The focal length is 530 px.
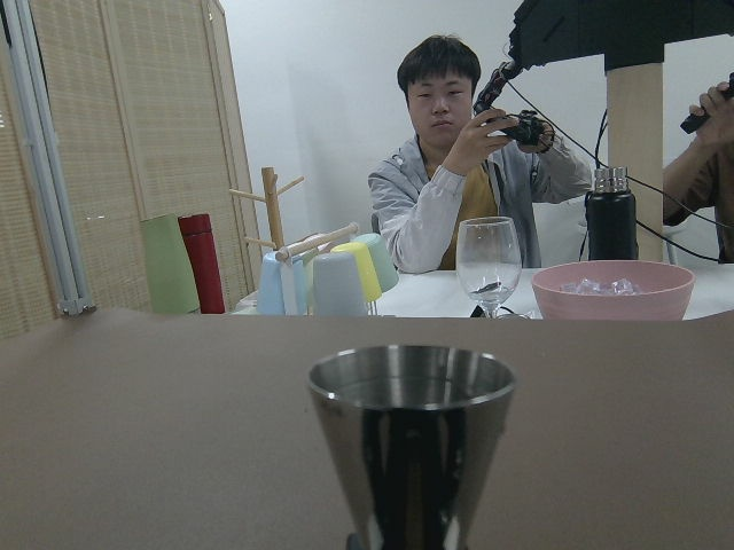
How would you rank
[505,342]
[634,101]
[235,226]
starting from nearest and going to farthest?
[505,342] → [634,101] → [235,226]

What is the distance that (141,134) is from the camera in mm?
1584

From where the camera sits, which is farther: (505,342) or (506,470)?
(505,342)

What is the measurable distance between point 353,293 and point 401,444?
1.890ft

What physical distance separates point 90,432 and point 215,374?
11.7cm

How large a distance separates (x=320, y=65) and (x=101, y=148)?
4.512ft

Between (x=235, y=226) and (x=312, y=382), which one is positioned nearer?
(x=312, y=382)

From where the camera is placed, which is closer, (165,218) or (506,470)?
(506,470)

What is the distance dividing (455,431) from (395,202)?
1290mm

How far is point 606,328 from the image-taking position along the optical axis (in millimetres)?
496

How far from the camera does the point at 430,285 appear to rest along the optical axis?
1.161 m

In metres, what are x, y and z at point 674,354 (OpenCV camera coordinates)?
(0.243, 0.061, 0.421)

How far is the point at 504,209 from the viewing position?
52.33 inches

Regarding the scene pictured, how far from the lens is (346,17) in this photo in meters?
2.440

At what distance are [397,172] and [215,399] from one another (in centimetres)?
108.9

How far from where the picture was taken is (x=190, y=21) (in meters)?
1.743

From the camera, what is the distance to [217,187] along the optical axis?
1863 mm

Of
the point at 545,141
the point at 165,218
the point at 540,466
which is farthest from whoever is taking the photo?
the point at 545,141

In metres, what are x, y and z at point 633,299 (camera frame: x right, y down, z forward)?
(0.302, 0.025, 0.605)

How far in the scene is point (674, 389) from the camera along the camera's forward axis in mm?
368

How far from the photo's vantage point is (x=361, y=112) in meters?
2.515

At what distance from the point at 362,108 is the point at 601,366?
7.456 ft

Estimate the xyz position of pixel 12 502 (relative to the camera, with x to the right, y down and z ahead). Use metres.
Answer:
(-0.217, 0.137, 0.322)
